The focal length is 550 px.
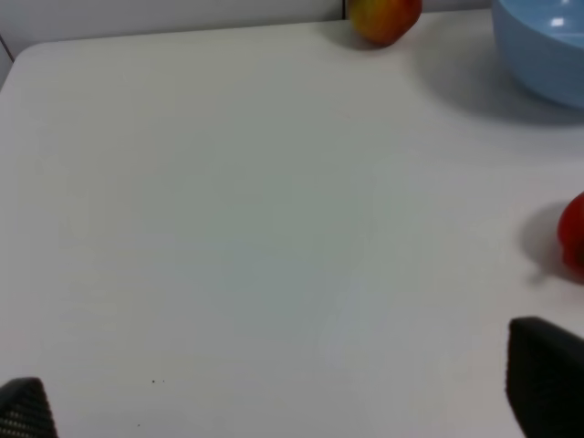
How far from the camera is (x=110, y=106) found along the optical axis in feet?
1.801

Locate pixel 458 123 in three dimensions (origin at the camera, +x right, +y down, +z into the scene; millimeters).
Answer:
(151, -83, 502)

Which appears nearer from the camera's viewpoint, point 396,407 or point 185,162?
point 396,407

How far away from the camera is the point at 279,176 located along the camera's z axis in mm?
472

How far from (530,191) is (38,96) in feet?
1.550

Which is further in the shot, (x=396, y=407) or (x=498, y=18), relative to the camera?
(x=498, y=18)

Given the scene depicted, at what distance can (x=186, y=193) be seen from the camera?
0.465 metres

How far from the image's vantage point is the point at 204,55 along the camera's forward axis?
0.598m

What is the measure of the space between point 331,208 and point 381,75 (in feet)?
0.603

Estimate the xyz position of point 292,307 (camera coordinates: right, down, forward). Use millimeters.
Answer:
(1, 64, 387)

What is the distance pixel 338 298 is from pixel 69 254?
0.210 m

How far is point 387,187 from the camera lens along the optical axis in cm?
45.6

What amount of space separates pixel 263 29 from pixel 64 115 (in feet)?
0.767

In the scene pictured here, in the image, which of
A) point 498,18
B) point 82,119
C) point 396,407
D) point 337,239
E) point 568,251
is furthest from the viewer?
point 82,119

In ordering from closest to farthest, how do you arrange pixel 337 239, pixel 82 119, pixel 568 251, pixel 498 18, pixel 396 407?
pixel 396 407 < pixel 568 251 < pixel 337 239 < pixel 498 18 < pixel 82 119

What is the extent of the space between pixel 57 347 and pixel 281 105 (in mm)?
290

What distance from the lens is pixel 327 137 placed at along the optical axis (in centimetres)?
50.1

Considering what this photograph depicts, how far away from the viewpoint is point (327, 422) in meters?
0.335

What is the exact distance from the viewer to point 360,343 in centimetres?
36.6

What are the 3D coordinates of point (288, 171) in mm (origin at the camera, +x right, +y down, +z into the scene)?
(-2, -38, 475)

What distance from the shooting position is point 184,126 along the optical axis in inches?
20.56

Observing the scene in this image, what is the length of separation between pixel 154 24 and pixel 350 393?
47.2cm

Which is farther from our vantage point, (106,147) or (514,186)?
(106,147)
